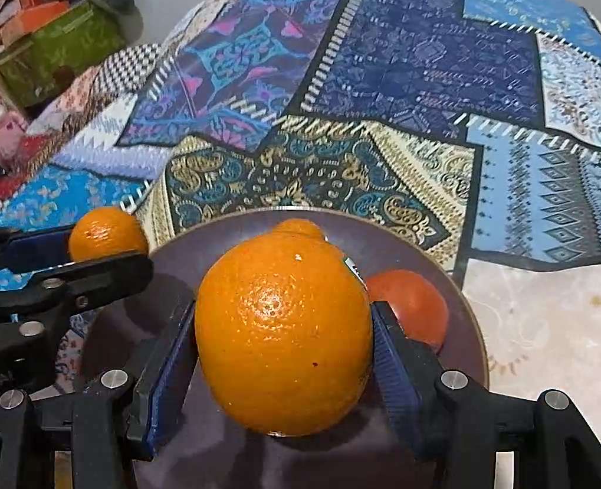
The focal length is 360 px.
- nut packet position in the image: No nut packet in this image.
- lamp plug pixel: Not in view.
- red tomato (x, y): (x=413, y=305)
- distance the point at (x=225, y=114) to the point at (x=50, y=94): 131.9 centimetres.
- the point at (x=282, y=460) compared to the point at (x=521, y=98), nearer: The point at (x=282, y=460).
